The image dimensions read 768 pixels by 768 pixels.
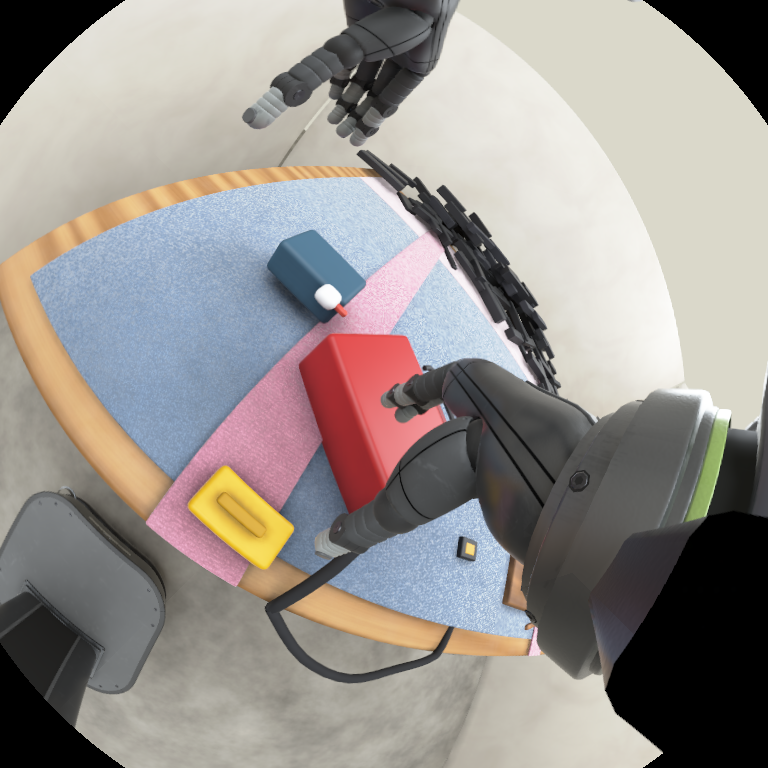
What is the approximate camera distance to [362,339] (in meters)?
0.318

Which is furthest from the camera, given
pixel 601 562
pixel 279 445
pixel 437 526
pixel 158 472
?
pixel 437 526

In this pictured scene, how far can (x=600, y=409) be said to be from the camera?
6.118ft

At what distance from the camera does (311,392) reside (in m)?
0.320

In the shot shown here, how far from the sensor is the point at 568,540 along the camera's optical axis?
0.032 m

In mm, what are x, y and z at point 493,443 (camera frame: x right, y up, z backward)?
(27, -15, -64)

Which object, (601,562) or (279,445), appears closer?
(601,562)

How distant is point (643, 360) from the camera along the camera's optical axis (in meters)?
1.459

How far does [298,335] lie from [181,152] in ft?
4.460

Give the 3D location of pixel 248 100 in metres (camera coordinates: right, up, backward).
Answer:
(-0.653, 1.366, -0.722)

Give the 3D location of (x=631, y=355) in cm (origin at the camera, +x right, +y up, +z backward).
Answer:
(183.5, 21.1, -148.9)

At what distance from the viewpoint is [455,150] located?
1163mm

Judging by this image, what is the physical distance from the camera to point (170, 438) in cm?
20.4

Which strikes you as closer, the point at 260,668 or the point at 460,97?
the point at 260,668

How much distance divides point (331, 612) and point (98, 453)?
0.287 meters

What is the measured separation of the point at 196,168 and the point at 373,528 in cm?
172.9

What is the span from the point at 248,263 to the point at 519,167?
5.263ft

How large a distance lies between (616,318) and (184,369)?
217.5 centimetres

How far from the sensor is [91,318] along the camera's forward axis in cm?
16.8

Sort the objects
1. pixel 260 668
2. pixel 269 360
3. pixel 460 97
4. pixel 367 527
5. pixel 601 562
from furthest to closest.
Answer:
pixel 460 97, pixel 260 668, pixel 269 360, pixel 367 527, pixel 601 562

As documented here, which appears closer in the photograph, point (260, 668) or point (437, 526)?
point (437, 526)

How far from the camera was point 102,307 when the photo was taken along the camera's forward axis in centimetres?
18.0

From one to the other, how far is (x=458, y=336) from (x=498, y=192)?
1.203m
